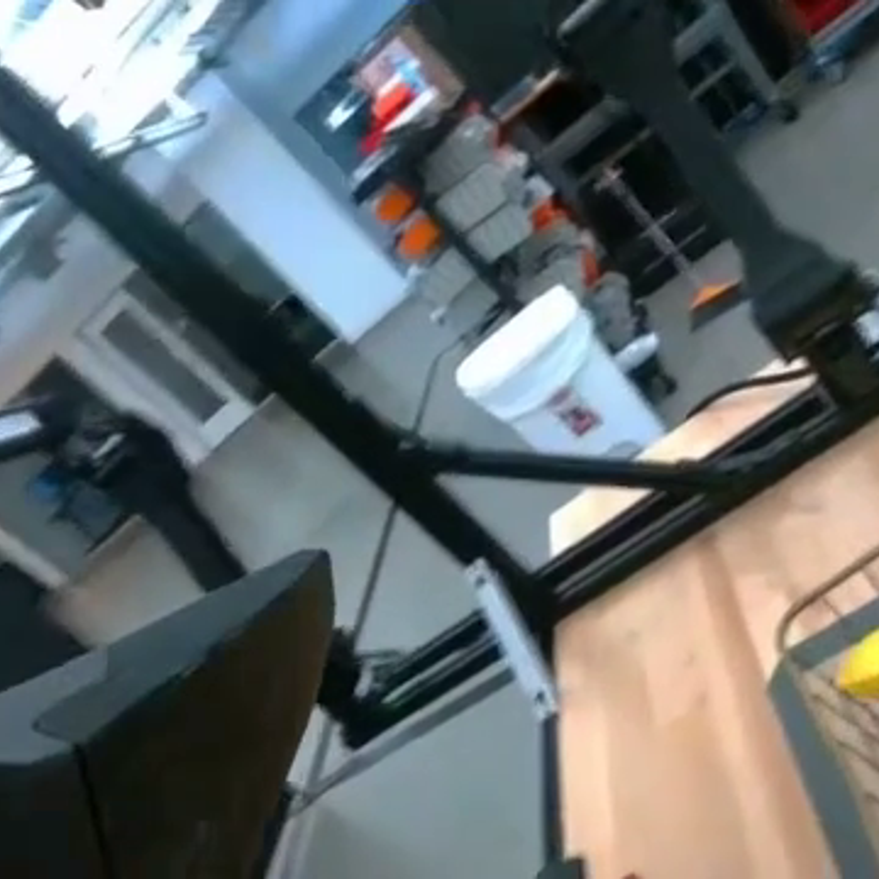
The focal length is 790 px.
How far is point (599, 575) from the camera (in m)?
0.751
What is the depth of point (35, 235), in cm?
462.5
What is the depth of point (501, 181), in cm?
259.0
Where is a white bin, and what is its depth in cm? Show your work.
Location: (540, 377)
Opposite edges: (520, 431), (609, 358)
Apparent size = √((609 − 520)² + (431 − 358)²) = 115 px
Actual size ≈ 35.5 cm
Distance from the camera = focal length × actual size / apparent size = 790 × 35.5 / 115 = 243.9 cm
